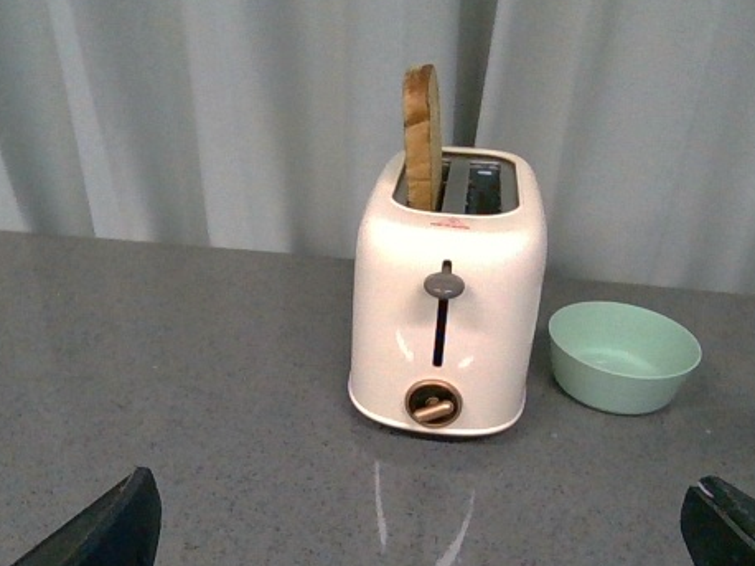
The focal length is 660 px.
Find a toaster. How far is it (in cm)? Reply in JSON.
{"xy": [447, 278], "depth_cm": 39.1}
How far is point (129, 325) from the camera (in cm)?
63.2
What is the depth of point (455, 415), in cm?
45.2
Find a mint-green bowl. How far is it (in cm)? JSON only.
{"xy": [623, 357], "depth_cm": 58.6}
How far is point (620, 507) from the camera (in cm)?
43.1
